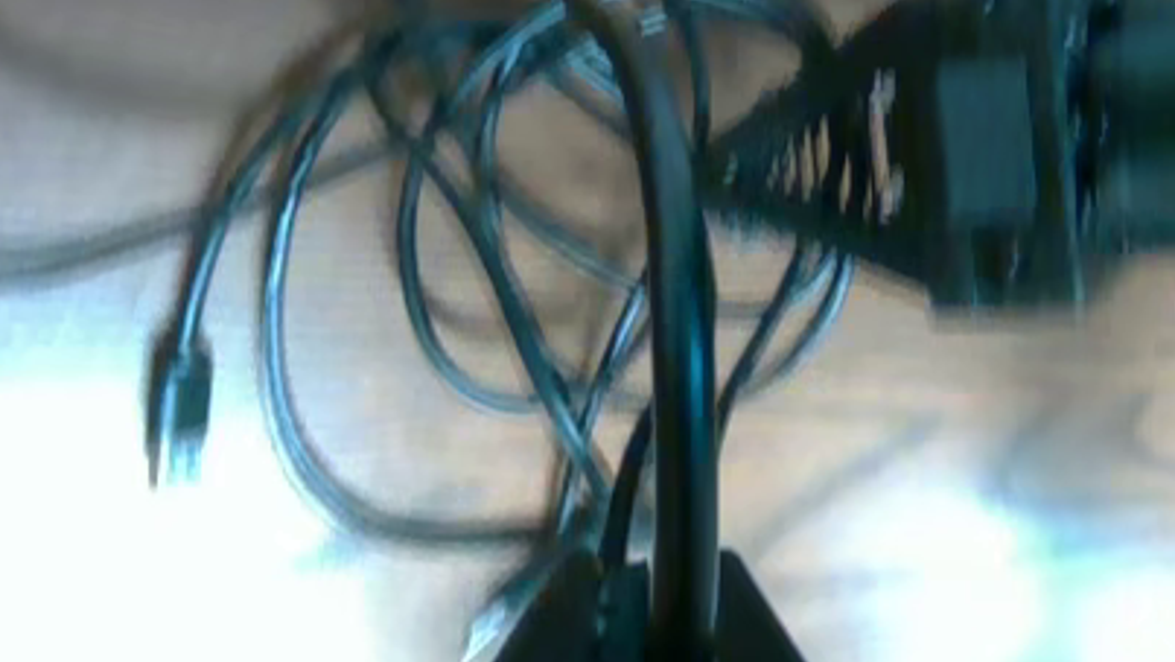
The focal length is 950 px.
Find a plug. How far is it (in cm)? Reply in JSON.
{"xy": [182, 357], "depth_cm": 22.1}
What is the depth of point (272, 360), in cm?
23.3
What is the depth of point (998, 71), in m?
0.17
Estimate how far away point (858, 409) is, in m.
0.35
